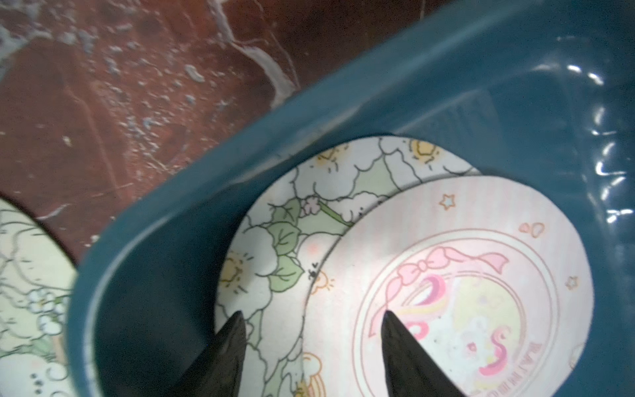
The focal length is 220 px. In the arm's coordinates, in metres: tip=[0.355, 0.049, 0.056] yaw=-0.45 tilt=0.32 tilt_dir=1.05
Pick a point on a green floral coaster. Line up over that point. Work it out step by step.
Green floral coaster: at (285, 223)
Where the gripper would land: (311, 289)
Error right in the picture ~ -0.014 m
Error up in the picture ~ 0.034 m
Picture right, in the arm's axes = (cos(yaw), sin(yaw)) = (cos(-0.45), sin(-0.45)) = (0.900, -0.435)
Picture up, in the arm's axes = (-sin(yaw), cos(yaw)) = (0.435, 0.900)
Move = error right * picture right + error up * picture up = -0.014 * (0.900, -0.435) + 0.034 * (0.435, 0.900) = (0.002, 0.037) m
Goal = tip + move = (0.355, 0.049) + (0.002, 0.037) = (0.357, 0.086) m
Distance to move = sqrt(0.002**2 + 0.037**2) = 0.037 m
Lined up to begin with (within 0.02 m)? 0.037 >= 0.02, so no
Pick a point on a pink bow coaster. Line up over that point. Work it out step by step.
Pink bow coaster: at (463, 275)
Where the gripper would land: (311, 289)
Error right in the picture ~ 0.085 m
Error up in the picture ~ 0.006 m
Picture right, in the arm's axes = (cos(yaw), sin(yaw)) = (cos(-0.45), sin(-0.45)) = (0.900, -0.435)
Picture up, in the arm's axes = (-sin(yaw), cos(yaw)) = (0.435, 0.900)
Move = error right * picture right + error up * picture up = 0.085 * (0.900, -0.435) + 0.006 * (0.435, 0.900) = (0.079, -0.032) m
Goal = tip + move = (0.355, 0.049) + (0.079, -0.032) = (0.434, 0.017) m
Distance to move = sqrt(0.079**2 + (-0.032)**2) = 0.085 m
Lined up to begin with (within 0.02 m)? 0.085 >= 0.02, so no
